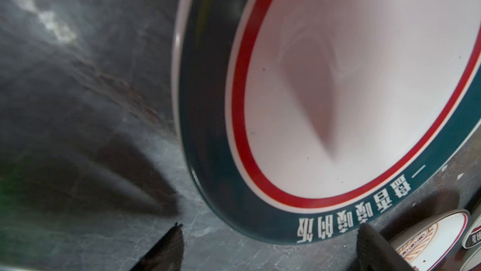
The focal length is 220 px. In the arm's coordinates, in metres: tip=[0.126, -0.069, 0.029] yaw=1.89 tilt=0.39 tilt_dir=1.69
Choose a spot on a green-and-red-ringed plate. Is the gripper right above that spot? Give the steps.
Green-and-red-ringed plate: pixel (364, 55)
Spot straight below the gripper: (261, 219)
Gap right in the image ≈ 0.052 m
Gap up in the image ≈ 0.064 m
Image right, in the arm's axes = (cos(yaw), sin(yaw)) = (cos(1.89), sin(1.89)) = (-0.314, 0.949)
Image up, in the arm's axes = (-sin(yaw), cos(yaw)) = (-0.949, -0.314)
Move = gap right × image right + gap up × image up = 0.052 × (-0.314, 0.949) + 0.064 × (-0.949, -0.314) = (-0.077, 0.029) m
Goal = tip + move = (0.126, -0.069) + (-0.077, 0.029) = (0.049, -0.040) m
Length of the move = √((-0.077)² + 0.029²) = 0.082 m
Lined up (within 0.02 m)? 0.082 ≥ 0.02, so no
